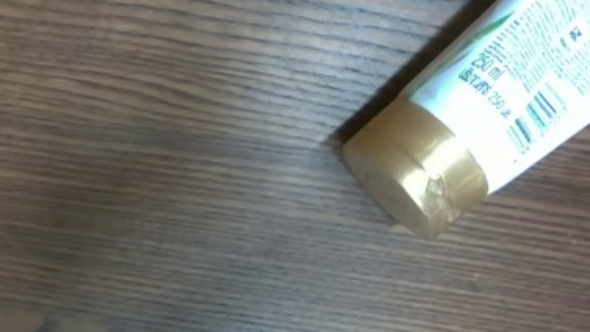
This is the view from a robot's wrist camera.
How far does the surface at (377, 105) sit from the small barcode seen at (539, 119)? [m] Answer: Somewhere around 0.060 metres.
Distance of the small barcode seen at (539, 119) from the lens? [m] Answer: Somewhere near 0.186 metres.
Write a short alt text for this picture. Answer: Gold-capped tube on wood-grain surface
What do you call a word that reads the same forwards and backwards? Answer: A word that reads the same in both directions is called a palindrome.
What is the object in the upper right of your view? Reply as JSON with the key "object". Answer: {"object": "squeeze tube"}
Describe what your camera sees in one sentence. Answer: A white squeeze tube with a gold cap and printed text lies on a dark wood-grain surface.
